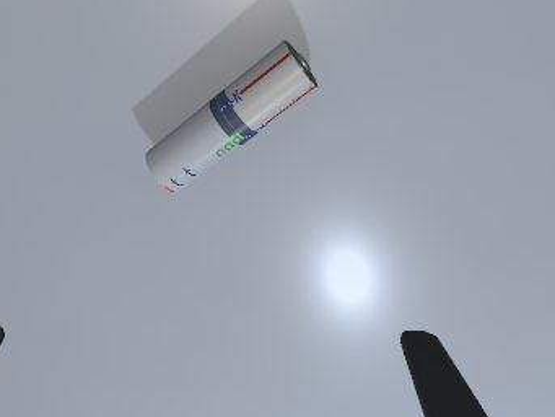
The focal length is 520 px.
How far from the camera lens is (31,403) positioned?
299 millimetres

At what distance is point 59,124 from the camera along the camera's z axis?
211mm

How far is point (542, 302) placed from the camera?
271 mm

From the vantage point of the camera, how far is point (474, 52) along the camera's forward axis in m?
0.205

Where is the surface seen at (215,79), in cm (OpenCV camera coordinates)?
(-2.4, -5.0, 20.5)

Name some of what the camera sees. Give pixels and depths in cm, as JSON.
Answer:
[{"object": "battery", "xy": [231, 118], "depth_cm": 19.2}]

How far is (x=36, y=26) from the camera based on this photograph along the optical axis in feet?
0.629

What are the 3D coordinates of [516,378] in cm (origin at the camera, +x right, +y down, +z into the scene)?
(13.4, 9.6, 30.0)

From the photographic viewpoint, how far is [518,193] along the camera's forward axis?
23.7cm

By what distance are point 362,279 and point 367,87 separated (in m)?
0.096

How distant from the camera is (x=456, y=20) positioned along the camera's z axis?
0.198 metres

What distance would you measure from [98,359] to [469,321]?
20.0cm

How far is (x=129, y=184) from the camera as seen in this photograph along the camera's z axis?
0.227 metres
